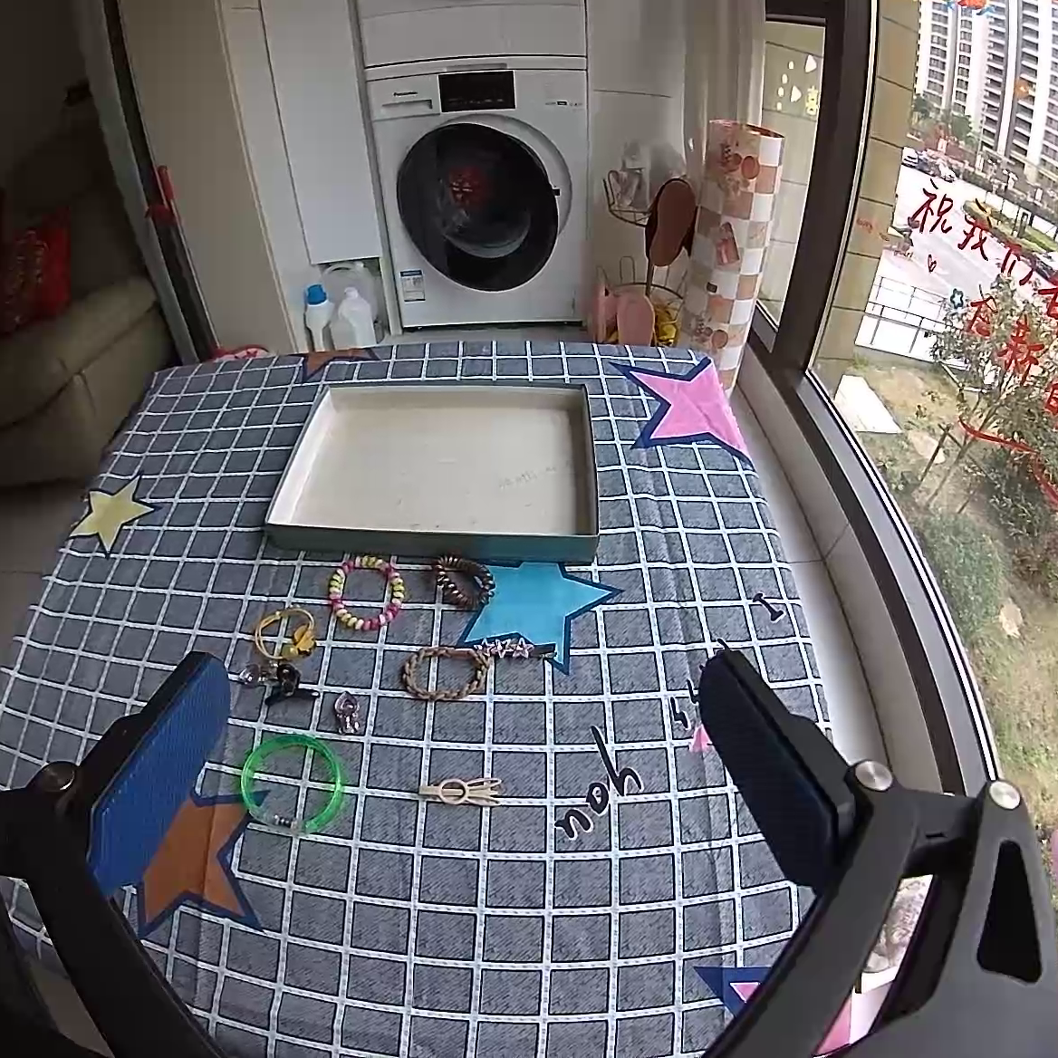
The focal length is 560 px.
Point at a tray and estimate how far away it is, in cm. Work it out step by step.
Pixel: (484, 471)
Edge pixels: (285, 468), (595, 474)
Size in pixels = √((595 − 285)² + (474 − 468)²) = 310 px
Real size ≈ 30.4 cm
Depth = focal length × real size ÷ size in pixels = 560 × 30.4 ÷ 310 = 54.9 cm
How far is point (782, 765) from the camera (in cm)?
7.2
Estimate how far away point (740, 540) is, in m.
0.463
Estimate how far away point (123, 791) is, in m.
0.065
